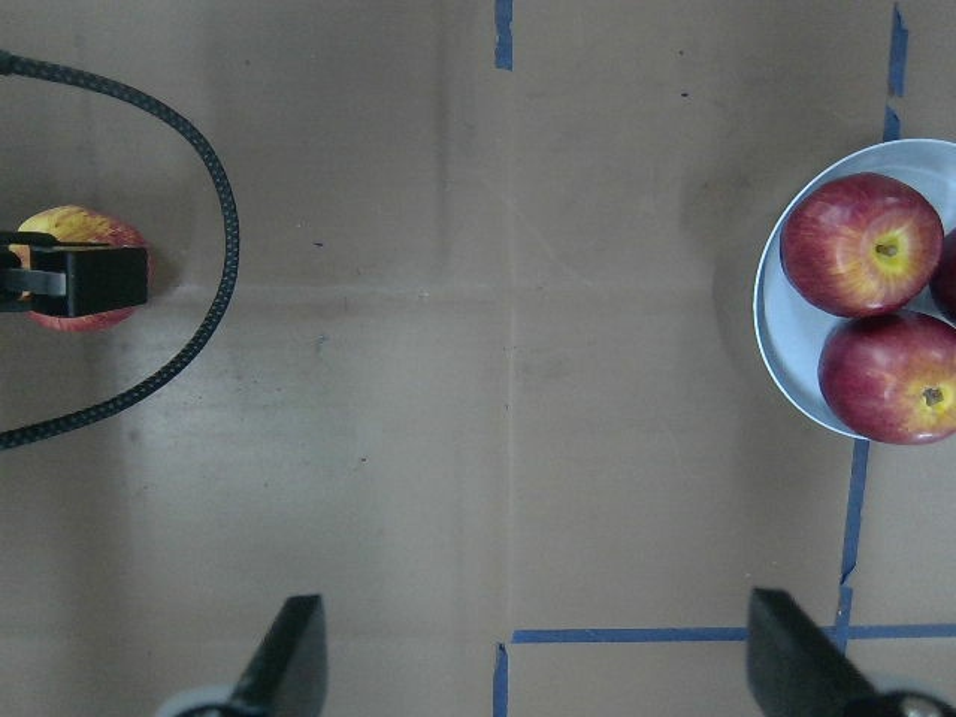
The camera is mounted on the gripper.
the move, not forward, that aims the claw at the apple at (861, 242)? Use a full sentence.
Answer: The planar move that aligns the end effector with the apple at (861, 242) is 18.5 cm to the right and 9.8 cm up.
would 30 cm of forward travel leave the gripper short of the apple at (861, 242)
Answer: No.
